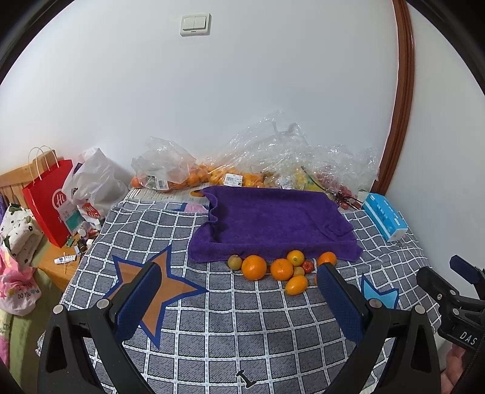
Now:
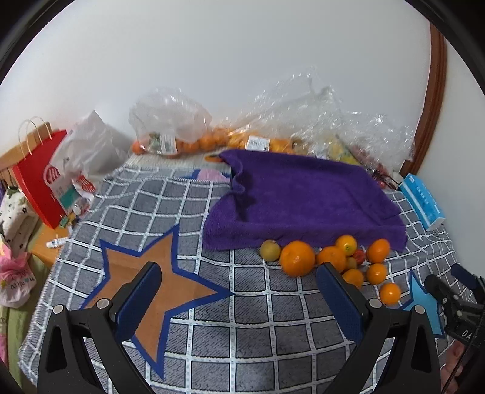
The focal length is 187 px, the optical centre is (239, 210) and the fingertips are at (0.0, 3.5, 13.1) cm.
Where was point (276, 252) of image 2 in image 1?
[238, 263]
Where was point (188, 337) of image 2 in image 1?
[177, 318]
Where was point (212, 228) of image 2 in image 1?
[194, 247]
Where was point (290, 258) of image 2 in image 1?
[247, 267]
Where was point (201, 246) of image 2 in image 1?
[187, 260]
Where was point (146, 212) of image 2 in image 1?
[147, 236]
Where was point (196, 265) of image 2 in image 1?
[183, 272]
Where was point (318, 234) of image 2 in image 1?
[270, 249]
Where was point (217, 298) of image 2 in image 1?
[197, 293]
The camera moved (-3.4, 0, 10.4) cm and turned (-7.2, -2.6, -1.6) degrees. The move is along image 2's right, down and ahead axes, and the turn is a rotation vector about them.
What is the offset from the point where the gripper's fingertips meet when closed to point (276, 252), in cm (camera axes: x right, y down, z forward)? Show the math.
In image 1: (238, 263)
Lens distortion: small
With the camera's turn undone = (238, 263) rotated by (7.2, 2.6, 1.6) degrees = (245, 238)
Disparity in x = 245 - 276 = -31 px
Pixels from centre = 245 - 239 = 6 px
Depth = (focal length * move right - pixels from centre * move ahead) / disparity = (187 * (-3.4) - 6 * 10.4) / (-31) = (-635.8 - 62.4) / (-31) = -698.2 / (-31) = 22.5 cm
Right of the camera ~ 4.6 cm
Down from the camera ~ 5.2 cm
From the fingertips = (right, down, depth) - fingertips = (4.6, 5.2, 22.5) - (0.0, 3.5, 13.1) = (4.6, 1.7, 9.4) cm
Between the fingers? no
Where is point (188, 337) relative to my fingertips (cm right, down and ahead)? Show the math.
In image 1: (177, 318)
Lens distortion: significant, but it mostly cancels in the depth
With the camera's turn undone = (177, 318) rotated by (7.2, 2.6, 1.6) degrees = (187, 286)
Disparity in y = 286 - 337 = -51 px
Pixels from centre = 286 - 210 = 76 px
Depth = (focal length * move down - pixels from centre * move ahead) / disparity = (187 * 0 - 76 * 10.4) / (-51) = (0 - 790.4) / (-51) = -790.4 / (-51) = 15.5 cm
Right of the camera ~ -5.3 cm
Down from the camera ~ 13.0 cm
From the fingertips = (right, down, depth) - fingertips = (-5.3, 13.0, 15.5) - (0.0, 3.5, 13.1) = (-5.3, 9.5, 2.4) cm
Between the fingers? no
